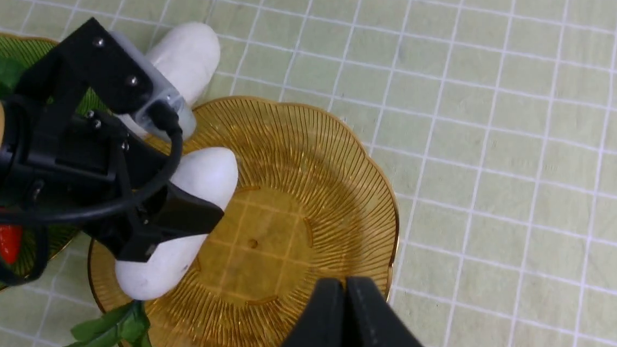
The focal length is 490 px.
**How far from the camera would you say pixel (321, 150) is? Measure in millimetres.**
432mm

**How much distance separates the camera from pixel (131, 87)? Measure in millimetres.**
261mm

**Where along the depth axis is pixel (422, 221), counting from the camera? Measure in millimetres.**
422mm

**Is pixel (446, 104) at a shallower depth than pixel (138, 168)?**
no

**Estimate the true distance between pixel (33, 60) and pixel (429, 319). Measure in millimetres.**
433mm

